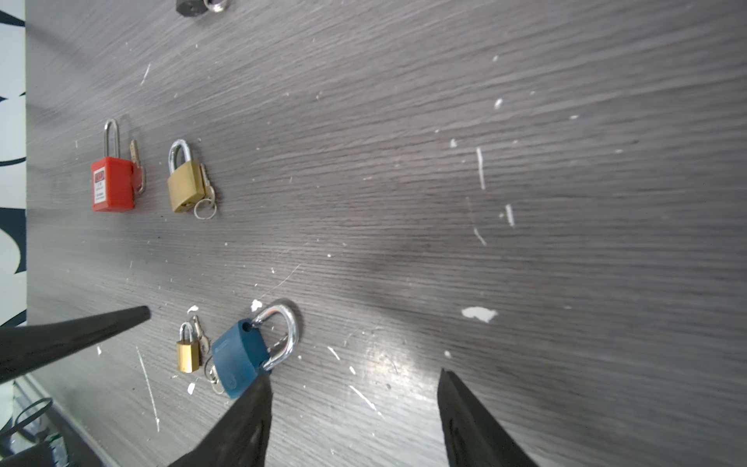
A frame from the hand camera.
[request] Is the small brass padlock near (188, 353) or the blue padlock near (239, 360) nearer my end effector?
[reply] the blue padlock
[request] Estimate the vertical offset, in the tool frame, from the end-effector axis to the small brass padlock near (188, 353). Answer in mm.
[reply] down: 78 millimeters
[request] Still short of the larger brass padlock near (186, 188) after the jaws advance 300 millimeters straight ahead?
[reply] no
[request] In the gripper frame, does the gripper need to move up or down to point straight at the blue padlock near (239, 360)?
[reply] down
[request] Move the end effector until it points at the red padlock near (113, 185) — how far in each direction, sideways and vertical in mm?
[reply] left: 228 millimeters, up: 16 millimeters
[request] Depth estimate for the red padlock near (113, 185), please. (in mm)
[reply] 249 millimeters
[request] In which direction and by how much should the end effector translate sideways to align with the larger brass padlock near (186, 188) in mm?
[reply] left: 126 millimeters
